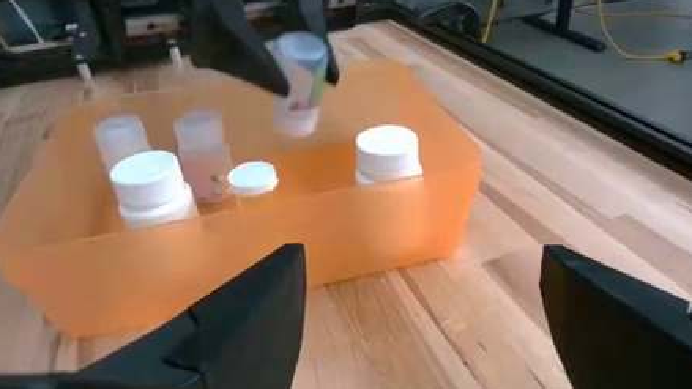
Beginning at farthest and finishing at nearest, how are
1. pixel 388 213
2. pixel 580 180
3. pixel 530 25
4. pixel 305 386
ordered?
pixel 530 25 > pixel 580 180 > pixel 388 213 > pixel 305 386

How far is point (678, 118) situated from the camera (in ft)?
7.20

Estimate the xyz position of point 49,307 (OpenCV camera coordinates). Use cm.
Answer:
(-14.6, 5.6, 26.4)

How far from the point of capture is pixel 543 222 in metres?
0.33

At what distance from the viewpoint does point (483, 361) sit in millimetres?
249

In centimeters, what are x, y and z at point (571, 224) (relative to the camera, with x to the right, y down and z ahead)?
(14.8, 2.0, 32.6)

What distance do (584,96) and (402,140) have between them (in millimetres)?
257

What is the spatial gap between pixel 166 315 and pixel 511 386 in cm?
18.5

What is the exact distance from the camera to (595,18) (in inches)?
133.83

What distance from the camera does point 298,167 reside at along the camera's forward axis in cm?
41.5

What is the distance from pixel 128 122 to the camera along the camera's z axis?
1.185 ft

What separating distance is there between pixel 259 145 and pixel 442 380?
25.5 centimetres

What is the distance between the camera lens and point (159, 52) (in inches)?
26.64

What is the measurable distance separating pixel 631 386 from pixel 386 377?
0.612ft

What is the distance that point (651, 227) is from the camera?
1.035 ft

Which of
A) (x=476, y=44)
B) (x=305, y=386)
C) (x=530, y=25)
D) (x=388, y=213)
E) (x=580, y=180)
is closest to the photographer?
(x=305, y=386)

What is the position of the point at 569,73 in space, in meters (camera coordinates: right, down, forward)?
(1.233, -0.668, 2.704)

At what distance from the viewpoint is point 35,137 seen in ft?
1.65

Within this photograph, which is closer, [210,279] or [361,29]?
[210,279]

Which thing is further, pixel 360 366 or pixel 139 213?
pixel 139 213

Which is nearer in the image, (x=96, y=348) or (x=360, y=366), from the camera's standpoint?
(x=360, y=366)

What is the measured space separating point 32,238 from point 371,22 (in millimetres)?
573

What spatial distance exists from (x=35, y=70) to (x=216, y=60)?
1.465 feet
